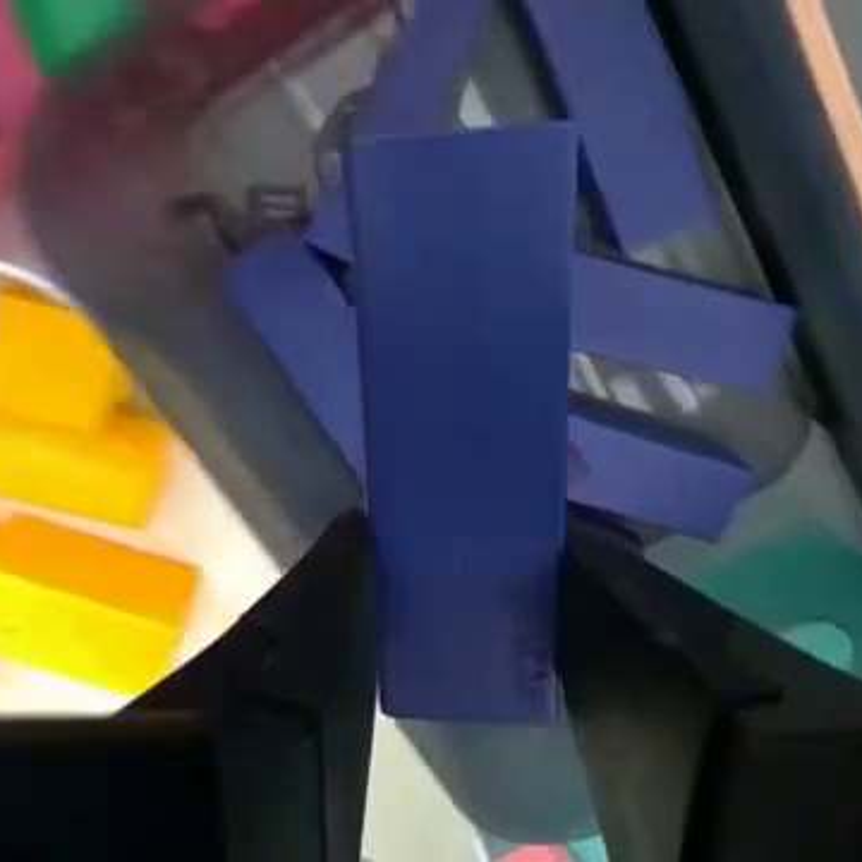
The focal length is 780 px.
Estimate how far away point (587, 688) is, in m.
0.081
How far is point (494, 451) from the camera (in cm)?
9.0
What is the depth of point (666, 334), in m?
0.201
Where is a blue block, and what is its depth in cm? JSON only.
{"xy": [463, 195], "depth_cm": 8.2}
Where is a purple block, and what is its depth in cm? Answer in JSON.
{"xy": [659, 322], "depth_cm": 20.0}
